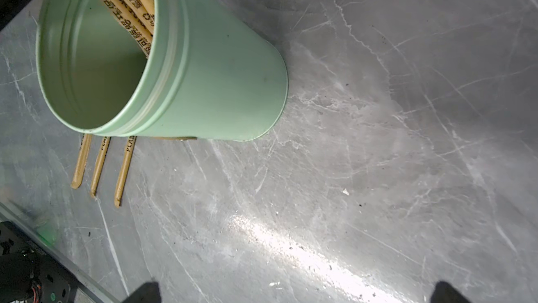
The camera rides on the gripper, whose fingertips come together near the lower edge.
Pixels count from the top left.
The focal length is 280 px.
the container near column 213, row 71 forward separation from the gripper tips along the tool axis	10 centimeters
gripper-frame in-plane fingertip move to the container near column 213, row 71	5 centimeters left, 5 centimeters up
